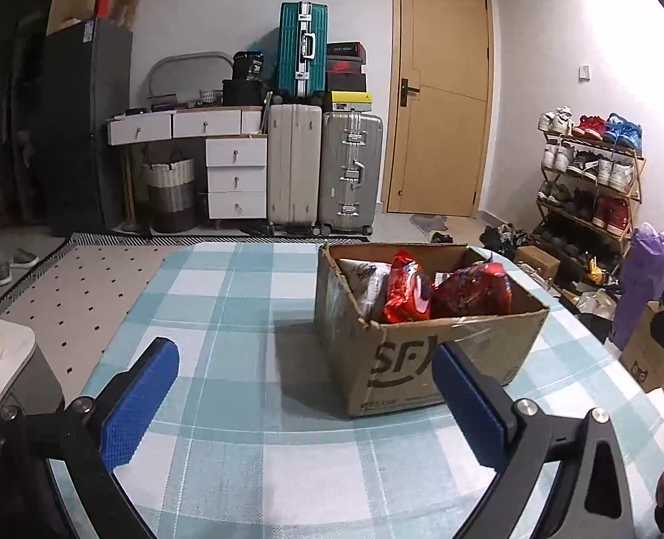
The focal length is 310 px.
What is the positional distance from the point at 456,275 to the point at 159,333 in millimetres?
390

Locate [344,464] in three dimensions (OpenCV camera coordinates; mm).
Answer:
(15, 182, 241)

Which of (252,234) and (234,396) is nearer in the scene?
(234,396)

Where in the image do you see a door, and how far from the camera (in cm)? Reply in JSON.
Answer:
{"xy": [438, 126], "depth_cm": 234.6}

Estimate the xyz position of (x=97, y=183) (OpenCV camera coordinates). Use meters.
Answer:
(-1.506, -0.547, 1.477)

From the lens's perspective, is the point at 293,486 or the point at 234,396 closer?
the point at 293,486

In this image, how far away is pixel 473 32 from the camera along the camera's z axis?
195.0 centimetres

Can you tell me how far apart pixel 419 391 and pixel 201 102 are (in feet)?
7.007

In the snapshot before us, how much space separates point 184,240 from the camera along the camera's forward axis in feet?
6.051

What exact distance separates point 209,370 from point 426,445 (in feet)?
0.839

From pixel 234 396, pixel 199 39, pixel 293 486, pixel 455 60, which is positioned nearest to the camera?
pixel 293 486

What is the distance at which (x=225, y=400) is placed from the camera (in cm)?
29.2

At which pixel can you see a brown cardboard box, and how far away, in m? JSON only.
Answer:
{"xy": [399, 367], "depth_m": 0.259}

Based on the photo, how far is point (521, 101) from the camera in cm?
196.5

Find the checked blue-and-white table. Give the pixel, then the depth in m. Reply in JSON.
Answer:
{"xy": [234, 309], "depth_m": 0.442}

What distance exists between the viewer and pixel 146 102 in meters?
1.697

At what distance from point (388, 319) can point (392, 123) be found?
241.0cm

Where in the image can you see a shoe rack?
(590, 175)

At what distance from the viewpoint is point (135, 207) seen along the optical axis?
6.140ft

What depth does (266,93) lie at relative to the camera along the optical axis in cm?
171.9

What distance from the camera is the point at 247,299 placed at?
469 millimetres
